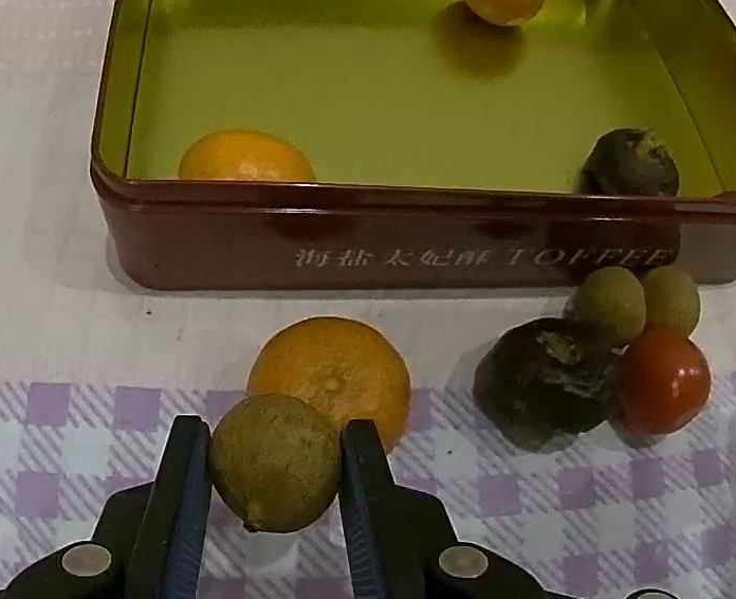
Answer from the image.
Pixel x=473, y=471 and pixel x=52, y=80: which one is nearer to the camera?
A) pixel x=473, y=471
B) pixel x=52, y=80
A

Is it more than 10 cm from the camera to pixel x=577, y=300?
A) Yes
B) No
A

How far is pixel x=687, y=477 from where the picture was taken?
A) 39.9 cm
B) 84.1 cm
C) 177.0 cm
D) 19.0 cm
D

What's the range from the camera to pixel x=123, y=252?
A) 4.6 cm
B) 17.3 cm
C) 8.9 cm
B

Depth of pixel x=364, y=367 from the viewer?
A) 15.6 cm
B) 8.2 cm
A

